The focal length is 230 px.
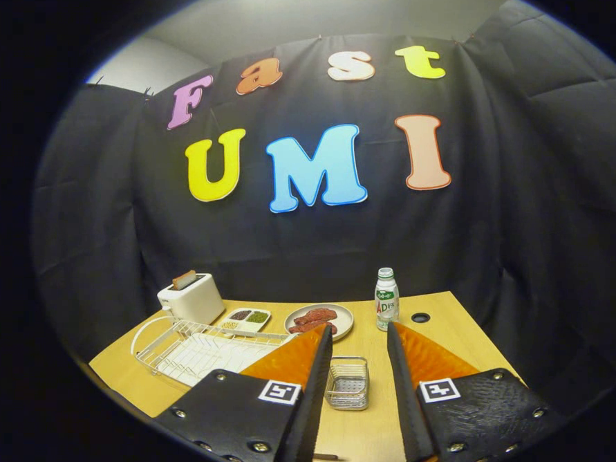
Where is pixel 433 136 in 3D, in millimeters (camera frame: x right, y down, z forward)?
(406, -380, 622)

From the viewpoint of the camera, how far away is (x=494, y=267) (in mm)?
635

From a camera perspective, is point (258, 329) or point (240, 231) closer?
point (258, 329)

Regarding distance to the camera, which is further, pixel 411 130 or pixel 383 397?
pixel 411 130

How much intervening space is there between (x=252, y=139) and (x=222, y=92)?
15.24 inches

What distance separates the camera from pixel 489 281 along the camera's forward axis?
646mm

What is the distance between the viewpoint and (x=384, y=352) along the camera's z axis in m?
0.430

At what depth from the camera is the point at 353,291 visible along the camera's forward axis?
0.761 meters

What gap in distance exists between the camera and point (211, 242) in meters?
0.896

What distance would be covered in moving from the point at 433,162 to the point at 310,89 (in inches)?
22.26

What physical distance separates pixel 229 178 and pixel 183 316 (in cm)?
58.9

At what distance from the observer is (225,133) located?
0.823 m

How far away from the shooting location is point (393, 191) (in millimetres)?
680

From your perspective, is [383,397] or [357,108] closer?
[383,397]

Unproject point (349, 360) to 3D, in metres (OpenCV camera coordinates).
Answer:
(0.076, 0.337, 0.430)

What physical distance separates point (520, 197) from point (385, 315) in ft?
2.085

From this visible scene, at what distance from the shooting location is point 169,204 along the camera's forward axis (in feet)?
3.051
